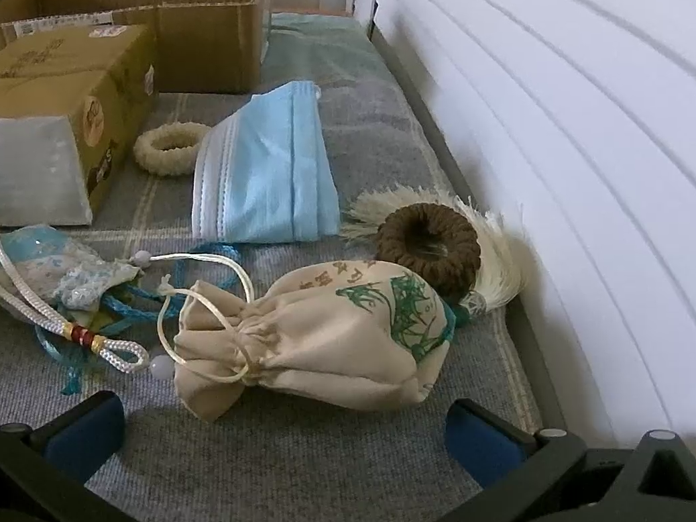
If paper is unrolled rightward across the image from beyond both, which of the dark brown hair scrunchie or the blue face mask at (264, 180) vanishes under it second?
the dark brown hair scrunchie

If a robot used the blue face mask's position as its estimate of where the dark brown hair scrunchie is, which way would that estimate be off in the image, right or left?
left

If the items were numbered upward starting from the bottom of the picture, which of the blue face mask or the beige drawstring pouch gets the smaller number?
the beige drawstring pouch

